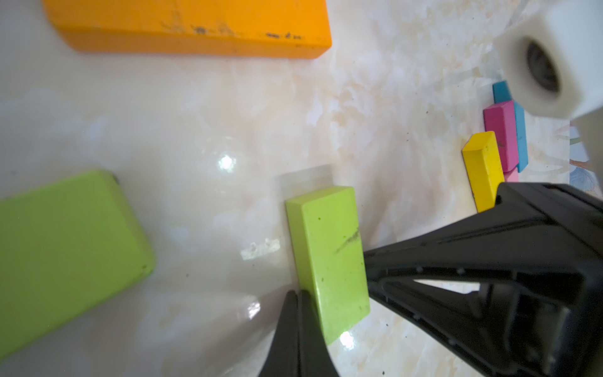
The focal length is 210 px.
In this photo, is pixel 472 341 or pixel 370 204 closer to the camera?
pixel 472 341

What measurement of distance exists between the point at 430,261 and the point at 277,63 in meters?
0.101

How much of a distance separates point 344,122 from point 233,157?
62 mm

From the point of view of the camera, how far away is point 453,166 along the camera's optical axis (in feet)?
0.576

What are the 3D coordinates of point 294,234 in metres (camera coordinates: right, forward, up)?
(-0.002, 0.091, -0.021)

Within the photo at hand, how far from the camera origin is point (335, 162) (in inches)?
4.32

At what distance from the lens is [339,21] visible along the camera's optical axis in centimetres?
11.0

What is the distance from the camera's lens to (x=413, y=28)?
0.143 meters

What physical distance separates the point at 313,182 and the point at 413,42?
4.76 inches

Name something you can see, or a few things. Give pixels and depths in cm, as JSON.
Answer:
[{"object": "orange block", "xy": [189, 29], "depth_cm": 6.2}]

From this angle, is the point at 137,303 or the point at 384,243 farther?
the point at 384,243

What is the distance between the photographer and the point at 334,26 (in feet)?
0.354

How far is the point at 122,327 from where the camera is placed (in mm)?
67

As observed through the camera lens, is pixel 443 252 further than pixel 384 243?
No

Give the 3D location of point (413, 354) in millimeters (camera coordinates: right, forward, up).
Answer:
(82, 151, -115)

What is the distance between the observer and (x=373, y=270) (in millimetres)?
100

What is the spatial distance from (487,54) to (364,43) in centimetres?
17.7

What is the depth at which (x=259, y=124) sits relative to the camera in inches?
3.45
